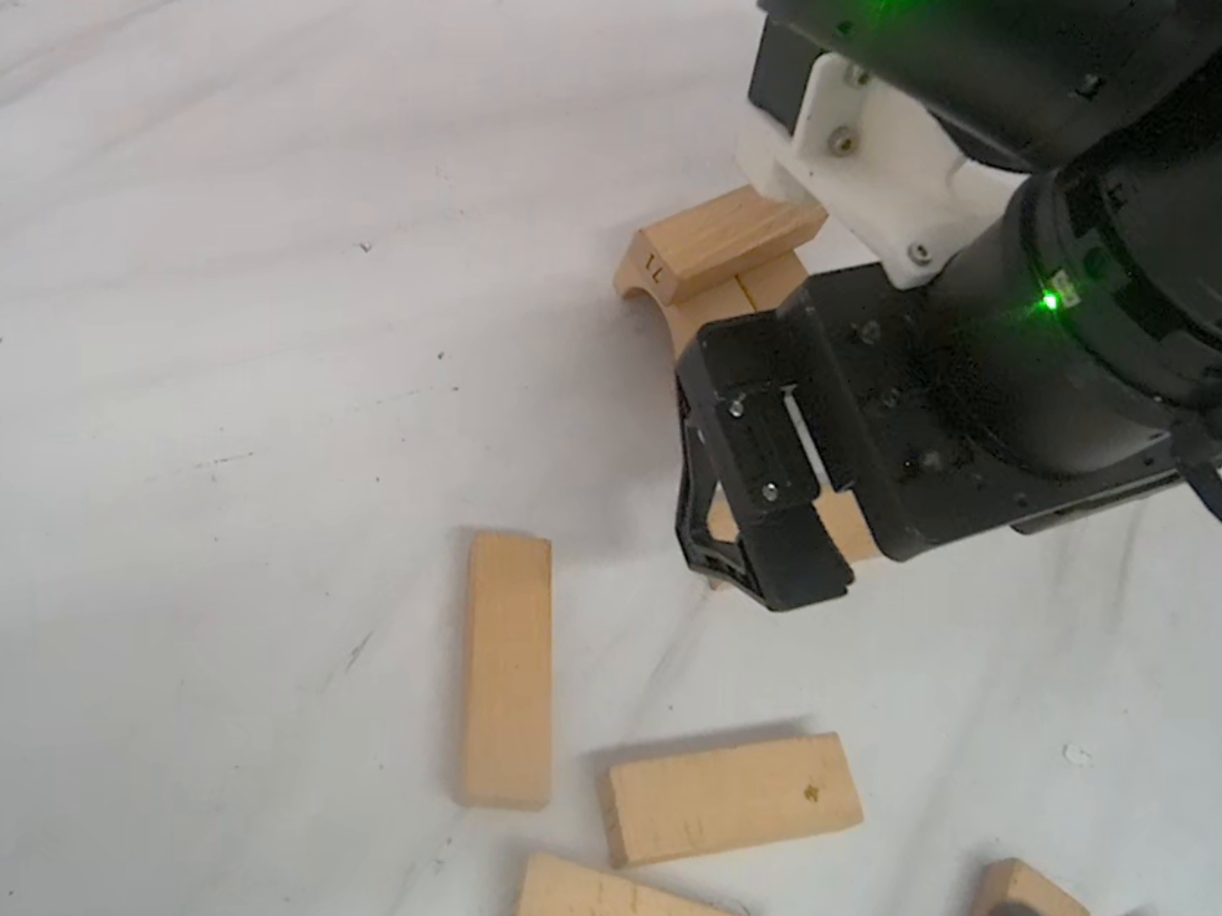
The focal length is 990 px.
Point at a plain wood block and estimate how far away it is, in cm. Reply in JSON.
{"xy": [508, 577], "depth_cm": 30.9}
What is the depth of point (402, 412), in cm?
34.7
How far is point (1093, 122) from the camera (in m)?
0.160
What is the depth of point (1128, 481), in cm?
23.3
